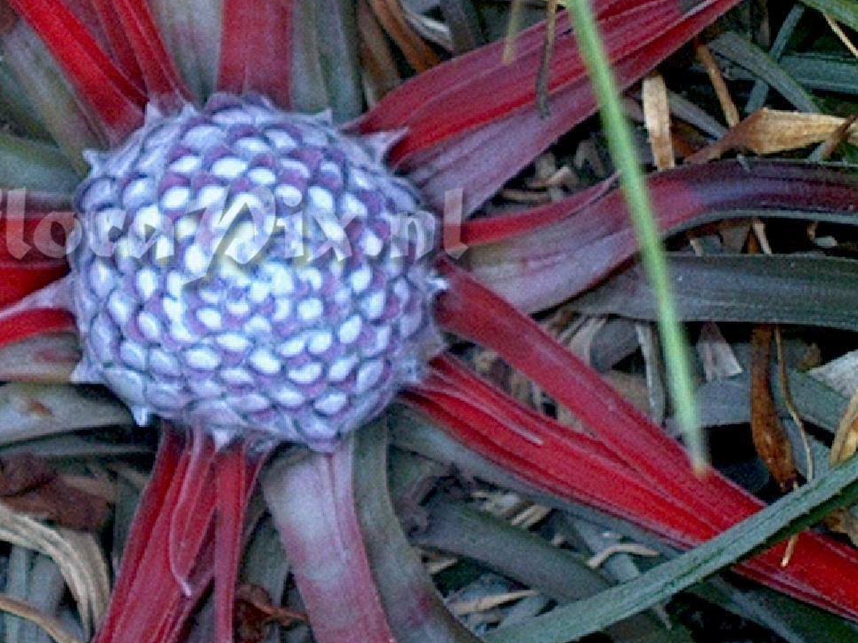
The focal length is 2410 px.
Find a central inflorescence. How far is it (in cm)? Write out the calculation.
Location: (252, 275)
Edge pixels: (77, 218), (437, 339)
Span in the image = sqrt((437 - 77)**2 + (339 - 218)**2) = 380 px
Actual span ~ 7.4 cm
Depth = focal length * actual span / span in the image = 2410 * 7.4 / 380 = 46.9 cm
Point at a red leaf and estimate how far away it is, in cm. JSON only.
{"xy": [686, 486], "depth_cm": 47.2}
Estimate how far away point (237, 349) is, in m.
0.463
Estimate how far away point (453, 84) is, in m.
0.494
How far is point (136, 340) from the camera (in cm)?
47.0
